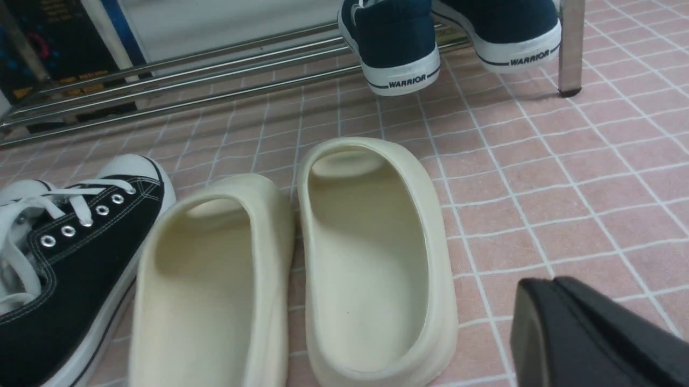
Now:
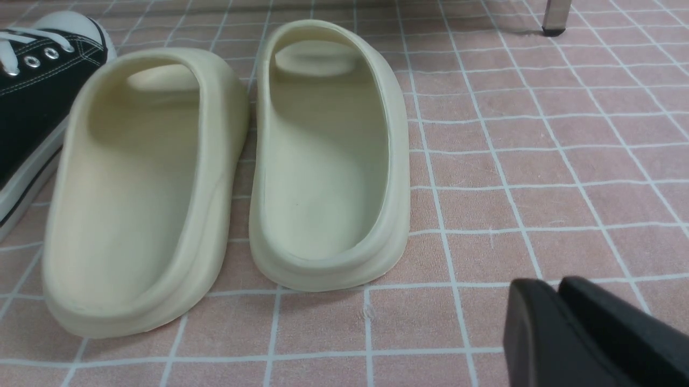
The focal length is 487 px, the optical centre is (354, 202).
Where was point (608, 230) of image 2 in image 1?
[656, 296]
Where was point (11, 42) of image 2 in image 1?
[83, 196]
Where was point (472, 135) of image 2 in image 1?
[506, 213]
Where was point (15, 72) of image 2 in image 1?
[89, 223]
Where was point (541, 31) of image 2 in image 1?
[558, 93]
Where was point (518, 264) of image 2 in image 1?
hidden
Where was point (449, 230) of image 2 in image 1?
[498, 318]
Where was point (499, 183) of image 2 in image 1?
[540, 260]
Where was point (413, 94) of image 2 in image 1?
[443, 179]
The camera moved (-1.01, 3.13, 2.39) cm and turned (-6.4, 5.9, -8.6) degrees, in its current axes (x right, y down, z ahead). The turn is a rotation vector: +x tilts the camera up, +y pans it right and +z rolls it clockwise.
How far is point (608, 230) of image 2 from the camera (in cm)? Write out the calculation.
Same point in image 1: (656, 296)
Lens distortion: small
Corrected for the turn = (656, 296) rotated by (6.4, -5.9, 8.6) degrees = (574, 274)
Parallax in y = 274 - 230 = 44 px
Pixels from centre = 274 - 202 = 72 px
Depth = (focal length × move down - pixels from centre × move ahead) / parallax = (487 × 3.13 - 72 × 2.39) / 44 = (1524.31 - 172.08) / 44 = 1352.23 / 44 = 30.7 cm
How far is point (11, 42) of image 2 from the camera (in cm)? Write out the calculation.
Same point in image 1: (83, 196)
Lens distortion: small
Corrected for the turn = (83, 196) rotated by (6.4, -5.9, 8.6) degrees = (18, 91)
Parallax in y = 91 - 42 = 49 px
Pixels from centre = 91 - 202 = -111 px
Depth = (focal length × move down - pixels from centre × move ahead) / parallax = (487 × 3.13 - (-111) × 2.39) / 49 = (1524.31 - (-265.29)) / 49 = 1789.6 / 49 = 36.5 cm
